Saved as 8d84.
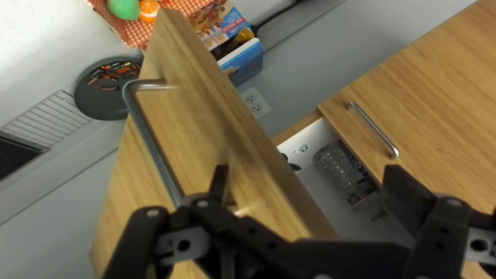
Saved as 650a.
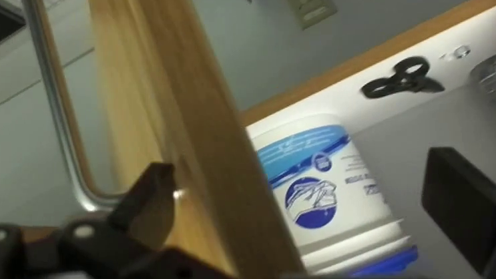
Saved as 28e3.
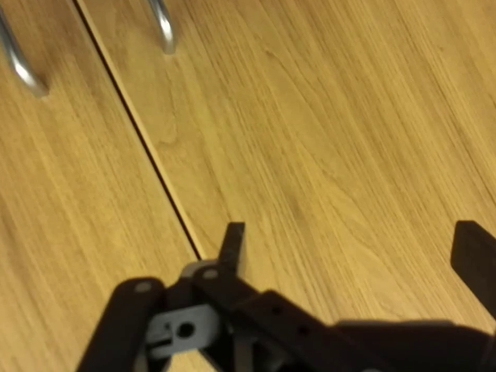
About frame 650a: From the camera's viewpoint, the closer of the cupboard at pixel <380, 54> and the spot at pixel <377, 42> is the cupboard at pixel <380, 54>.
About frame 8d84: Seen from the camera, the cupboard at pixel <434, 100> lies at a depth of 0.437 metres.
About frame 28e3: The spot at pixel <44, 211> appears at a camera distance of 0.219 metres.
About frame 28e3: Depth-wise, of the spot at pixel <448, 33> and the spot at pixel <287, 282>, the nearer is the spot at pixel <287, 282>.
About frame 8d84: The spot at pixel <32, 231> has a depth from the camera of 0.893 metres.
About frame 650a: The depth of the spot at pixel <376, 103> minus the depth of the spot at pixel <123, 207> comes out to 0.528 metres.
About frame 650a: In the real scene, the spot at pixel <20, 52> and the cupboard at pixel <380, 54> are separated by 0.867 metres, point to point.
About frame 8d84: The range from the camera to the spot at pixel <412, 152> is 0.418 metres.
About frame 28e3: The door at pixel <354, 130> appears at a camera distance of 0.257 metres.
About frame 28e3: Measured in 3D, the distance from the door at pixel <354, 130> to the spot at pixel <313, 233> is 0.077 metres.
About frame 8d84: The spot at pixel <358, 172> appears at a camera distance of 0.629 metres.
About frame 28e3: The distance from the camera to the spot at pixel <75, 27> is 0.236 metres.
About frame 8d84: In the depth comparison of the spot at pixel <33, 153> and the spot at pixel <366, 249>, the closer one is the spot at pixel <366, 249>.
